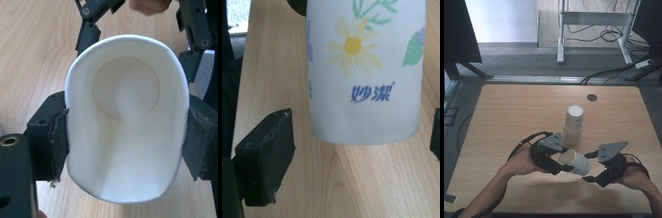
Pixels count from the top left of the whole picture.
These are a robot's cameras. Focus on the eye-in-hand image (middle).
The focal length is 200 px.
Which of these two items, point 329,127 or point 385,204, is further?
point 385,204

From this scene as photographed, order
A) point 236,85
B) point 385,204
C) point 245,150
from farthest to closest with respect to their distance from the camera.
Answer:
point 236,85
point 385,204
point 245,150

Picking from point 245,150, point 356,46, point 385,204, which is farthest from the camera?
point 385,204

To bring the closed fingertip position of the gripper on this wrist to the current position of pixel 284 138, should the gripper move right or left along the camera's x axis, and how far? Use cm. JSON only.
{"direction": "left", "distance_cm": 3.7}

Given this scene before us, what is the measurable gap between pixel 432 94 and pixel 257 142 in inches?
8.64

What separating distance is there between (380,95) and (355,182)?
0.116 m

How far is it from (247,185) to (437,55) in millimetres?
279

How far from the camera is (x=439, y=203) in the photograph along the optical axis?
16.9 cm

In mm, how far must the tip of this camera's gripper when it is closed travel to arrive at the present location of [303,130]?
110

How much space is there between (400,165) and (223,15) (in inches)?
17.22

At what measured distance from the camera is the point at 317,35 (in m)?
0.095

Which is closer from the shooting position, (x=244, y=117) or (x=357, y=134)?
(x=357, y=134)

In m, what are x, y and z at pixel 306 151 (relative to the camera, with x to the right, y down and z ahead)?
(-0.023, 0.043, 0.198)

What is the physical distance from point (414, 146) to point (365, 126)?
12.6cm

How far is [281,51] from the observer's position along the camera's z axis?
10.70 inches

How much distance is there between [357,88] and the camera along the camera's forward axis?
0.093 metres

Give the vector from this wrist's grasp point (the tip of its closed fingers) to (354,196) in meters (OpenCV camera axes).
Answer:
(0.004, 0.072, 0.064)

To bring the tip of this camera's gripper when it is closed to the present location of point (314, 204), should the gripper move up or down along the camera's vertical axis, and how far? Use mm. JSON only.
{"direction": "down", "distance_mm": 77}

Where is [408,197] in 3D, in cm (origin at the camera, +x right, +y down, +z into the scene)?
(7.0, 8.0, 17.3)

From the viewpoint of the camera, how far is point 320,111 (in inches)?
4.07

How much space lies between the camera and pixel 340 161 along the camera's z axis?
0.630 ft

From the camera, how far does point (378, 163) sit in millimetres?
190

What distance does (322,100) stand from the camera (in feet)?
0.331

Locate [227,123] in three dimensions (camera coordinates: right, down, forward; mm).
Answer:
(-148, 22, 296)

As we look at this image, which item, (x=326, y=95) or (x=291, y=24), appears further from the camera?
(x=291, y=24)

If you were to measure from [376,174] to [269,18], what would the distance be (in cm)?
27.3

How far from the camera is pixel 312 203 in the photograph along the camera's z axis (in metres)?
0.174
